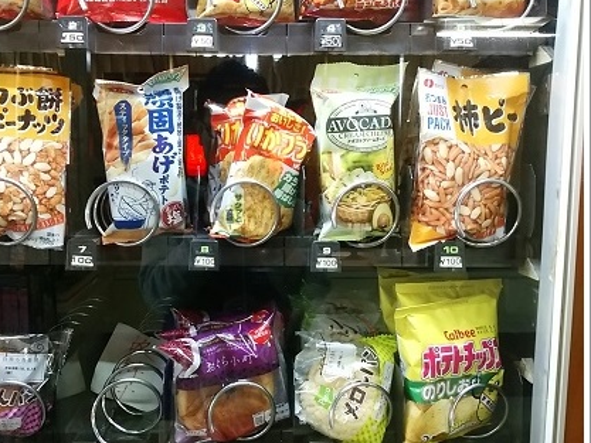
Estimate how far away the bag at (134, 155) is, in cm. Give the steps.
Endpoints: (122, 81), (132, 244)
Actual size ≈ 17.2 cm
Size in the image = √((132 − 122)² + (244 − 81)²) = 163 px
Focal length ≈ 690 px
Distance = focal length × actual size ÷ size in the image = 690 × 17.2 ÷ 163 = 72.8 cm
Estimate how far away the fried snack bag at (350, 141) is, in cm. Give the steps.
Endpoints: (357, 64), (353, 243)
Actual size ≈ 21.0 cm
Size in the image = √((357 − 353)² + (243 − 64)²) = 179 px
Distance = focal length × actual size ÷ size in the image = 690 × 21.0 ÷ 179 = 80.9 cm
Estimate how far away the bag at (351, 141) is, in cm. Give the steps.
Endpoints: (354, 63), (354, 243)
Actual size ≈ 21.1 cm
Size in the image = 243 − 63 = 180 px
Distance = focal length × actual size ÷ size in the image = 690 × 21.1 ÷ 180 = 80.9 cm
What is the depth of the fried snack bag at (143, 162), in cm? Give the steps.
Endpoints: (121, 81), (131, 244)
Actual size ≈ 17.2 cm
Size in the image = √((131 − 121)² + (244 − 81)²) = 163 px
Distance = focal length × actual size ÷ size in the image = 690 × 17.2 ÷ 163 = 72.8 cm
